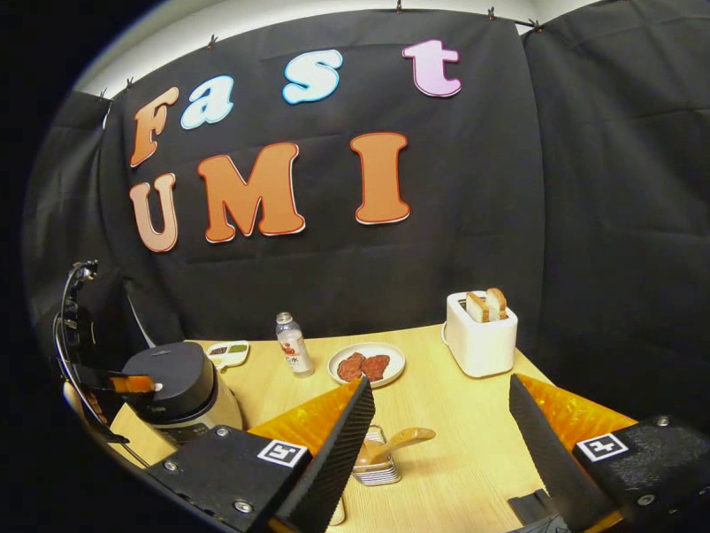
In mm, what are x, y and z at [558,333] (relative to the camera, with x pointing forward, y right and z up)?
(743, 656, -270)

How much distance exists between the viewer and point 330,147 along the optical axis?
773mm

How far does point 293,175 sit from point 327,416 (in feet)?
2.63

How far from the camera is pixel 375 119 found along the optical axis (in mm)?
751

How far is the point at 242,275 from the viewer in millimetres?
877

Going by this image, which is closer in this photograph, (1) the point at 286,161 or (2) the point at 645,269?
(2) the point at 645,269

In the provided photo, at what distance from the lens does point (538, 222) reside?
2.584ft

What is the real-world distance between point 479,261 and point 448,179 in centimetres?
31.0

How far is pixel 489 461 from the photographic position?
302mm

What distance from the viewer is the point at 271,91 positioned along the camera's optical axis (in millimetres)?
724

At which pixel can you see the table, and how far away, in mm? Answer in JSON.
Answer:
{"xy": [452, 399], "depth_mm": 482}

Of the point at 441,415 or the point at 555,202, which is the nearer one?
the point at 441,415

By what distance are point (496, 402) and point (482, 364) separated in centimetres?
10.2

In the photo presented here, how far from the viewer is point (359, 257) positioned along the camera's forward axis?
0.84 meters

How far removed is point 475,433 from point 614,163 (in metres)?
0.84

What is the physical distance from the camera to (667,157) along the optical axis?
31.1 cm

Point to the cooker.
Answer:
[172,386]

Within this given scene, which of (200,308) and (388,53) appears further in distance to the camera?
(200,308)

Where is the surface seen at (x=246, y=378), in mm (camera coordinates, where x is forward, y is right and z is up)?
(685, -320, -338)

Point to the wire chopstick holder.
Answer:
(378, 461)
